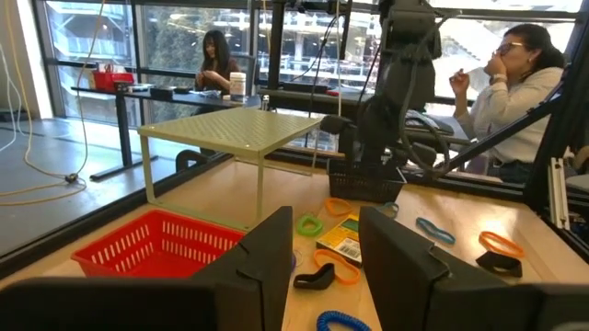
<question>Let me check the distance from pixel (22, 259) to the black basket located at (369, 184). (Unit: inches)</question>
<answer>~20.5 inches.</answer>
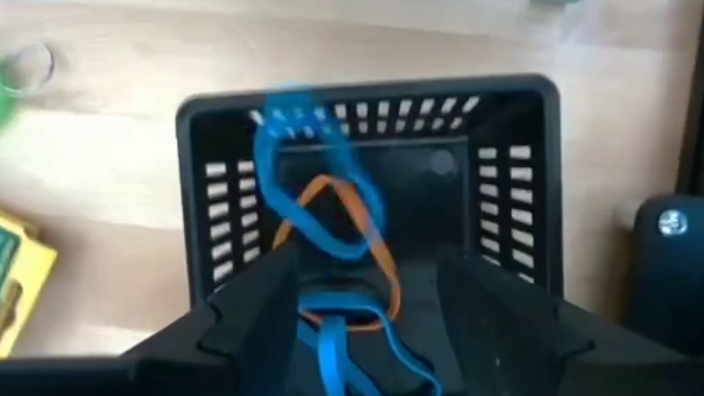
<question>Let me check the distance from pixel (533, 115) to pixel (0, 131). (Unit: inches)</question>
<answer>~8.5 inches.</answer>
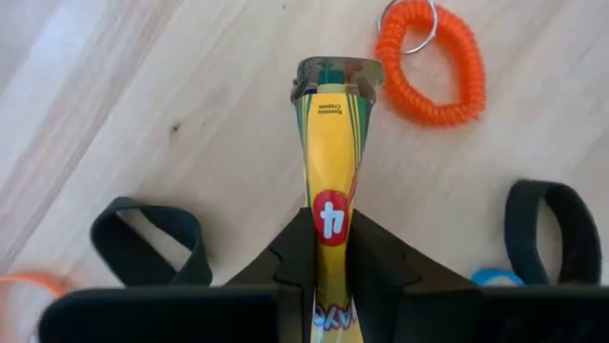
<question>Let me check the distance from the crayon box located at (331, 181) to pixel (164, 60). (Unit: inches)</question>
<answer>~4.1 inches.</answer>
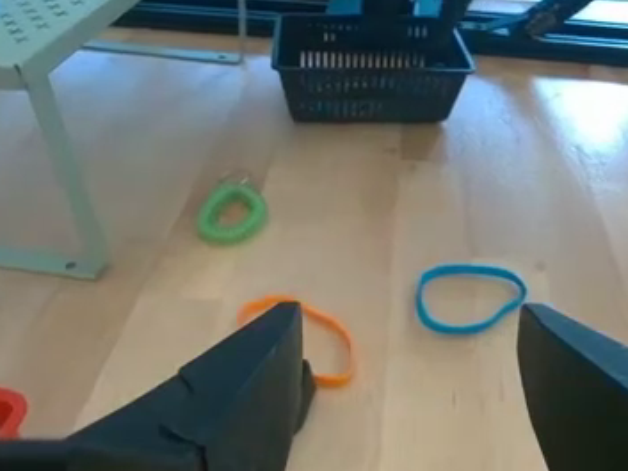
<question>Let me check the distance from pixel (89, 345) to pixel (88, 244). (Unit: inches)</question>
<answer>~2.2 inches.</answer>
